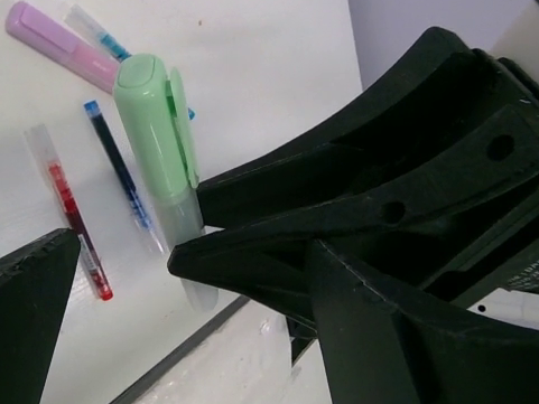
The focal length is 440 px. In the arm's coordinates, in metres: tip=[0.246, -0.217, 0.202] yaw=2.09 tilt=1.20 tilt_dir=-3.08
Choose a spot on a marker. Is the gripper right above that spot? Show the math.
Marker: at (38, 135)
Spot straight below the gripper: (166, 242)
Offset right in the image: about 0.037 m, after correcting for the viewing angle (in raw pixels, the point is left of the landing spot)
Offset up in the image: about 0.073 m
Image right, in the arm's axes = (cos(yaw), sin(yaw)) = (cos(2.09), sin(2.09)) = (-0.496, 0.868)
Image up, in the arm's axes = (-sin(yaw), cos(yaw)) = (-0.868, -0.496)
Move = offset right * image right + offset up * image up = 0.037 * (-0.496, 0.868) + 0.073 * (-0.868, -0.496) = (-0.082, -0.004) m
New position = tip + move = (0.246, -0.217) + (-0.082, -0.004) = (0.164, -0.221) m
Length of the move = sqrt((-0.082)^2 + (-0.004)^2) = 0.082 m
Lined up (within 0.02 m)? 0.082 >= 0.02, so no
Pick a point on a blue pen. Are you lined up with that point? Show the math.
Blue pen: at (92, 110)
Spot straight below the gripper: (166, 242)
Offset right in the image: about 0.076 m, after correcting for the viewing angle (in raw pixels, the point is left of the landing spot)
Offset up in the image: about 0.099 m
Image right, in the arm's axes = (cos(yaw), sin(yaw)) = (cos(2.09), sin(2.09)) = (-0.496, 0.868)
Image up, in the arm's axes = (-sin(yaw), cos(yaw)) = (-0.868, -0.496)
Move = offset right * image right + offset up * image up = 0.076 * (-0.496, 0.868) + 0.099 * (-0.868, -0.496) = (-0.124, 0.017) m
New position = tip + move = (0.246, -0.217) + (-0.124, 0.017) = (0.122, -0.200) m
Length of the move = sqrt((-0.124)^2 + 0.017^2) = 0.125 m
Lined up (within 0.02 m)? 0.125 >= 0.02, so no
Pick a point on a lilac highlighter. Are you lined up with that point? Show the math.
Lilac highlighter: at (25, 24)
Spot straight below the gripper: (166, 242)
Offset right in the image: about 0.016 m, after correcting for the viewing angle (in raw pixels, the point is left of the landing spot)
Offset up in the image: about 0.142 m
Image right, in the arm's axes = (cos(yaw), sin(yaw)) = (cos(2.09), sin(2.09)) = (-0.496, 0.868)
Image up, in the arm's axes = (-sin(yaw), cos(yaw)) = (-0.868, -0.496)
Move = offset right * image right + offset up * image up = 0.016 * (-0.496, 0.868) + 0.142 * (-0.868, -0.496) = (-0.131, -0.057) m
New position = tip + move = (0.246, -0.217) + (-0.131, -0.057) = (0.115, -0.274) m
Length of the move = sqrt((-0.131)^2 + (-0.057)^2) = 0.143 m
Lined up (within 0.02 m)? 0.143 >= 0.02, so no
